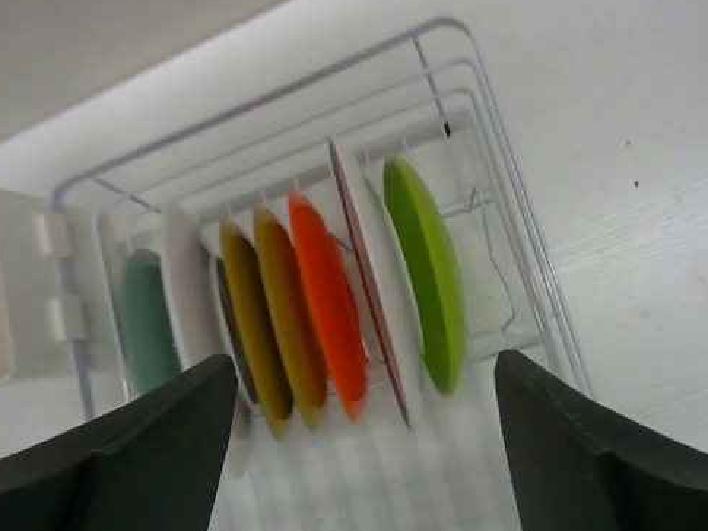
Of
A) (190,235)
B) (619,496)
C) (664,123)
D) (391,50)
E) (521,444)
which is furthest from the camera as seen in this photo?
(391,50)

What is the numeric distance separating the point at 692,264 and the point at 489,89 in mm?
186

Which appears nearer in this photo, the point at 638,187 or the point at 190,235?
the point at 190,235

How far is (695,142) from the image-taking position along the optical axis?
0.374 metres

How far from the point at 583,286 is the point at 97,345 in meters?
0.326

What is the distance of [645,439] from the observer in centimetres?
8.4

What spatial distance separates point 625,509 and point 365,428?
14.51 inches

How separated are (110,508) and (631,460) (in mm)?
73

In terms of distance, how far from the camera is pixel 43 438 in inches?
20.12

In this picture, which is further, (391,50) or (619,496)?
(391,50)

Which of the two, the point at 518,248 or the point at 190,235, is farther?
the point at 518,248

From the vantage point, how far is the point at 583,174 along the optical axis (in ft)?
1.296

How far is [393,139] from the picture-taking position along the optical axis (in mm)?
441

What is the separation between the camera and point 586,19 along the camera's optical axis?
408 mm

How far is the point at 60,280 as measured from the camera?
14.91 inches

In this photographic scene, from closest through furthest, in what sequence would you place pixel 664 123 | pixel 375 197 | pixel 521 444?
pixel 521 444 < pixel 375 197 < pixel 664 123

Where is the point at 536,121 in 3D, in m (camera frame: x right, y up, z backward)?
(0.131, 0.103, -0.410)

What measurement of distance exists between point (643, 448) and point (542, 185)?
346 millimetres

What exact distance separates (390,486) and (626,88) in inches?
12.88

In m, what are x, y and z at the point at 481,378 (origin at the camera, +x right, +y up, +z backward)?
(0.090, -0.080, -0.399)

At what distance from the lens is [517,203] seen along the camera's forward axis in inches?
16.00

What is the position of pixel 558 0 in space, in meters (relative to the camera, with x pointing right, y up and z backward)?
(0.149, 0.192, -0.416)

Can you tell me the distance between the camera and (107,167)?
1.631 ft
